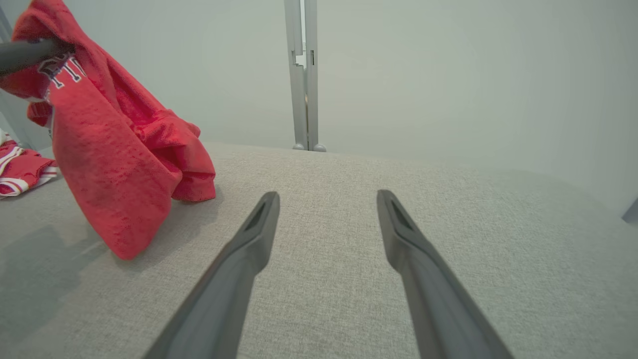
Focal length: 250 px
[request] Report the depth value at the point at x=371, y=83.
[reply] 64.0 centimetres
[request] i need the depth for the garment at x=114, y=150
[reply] 19.3 centimetres
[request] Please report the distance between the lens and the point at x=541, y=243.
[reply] 25.5 centimetres
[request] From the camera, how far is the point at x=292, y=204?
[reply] 30.1 centimetres
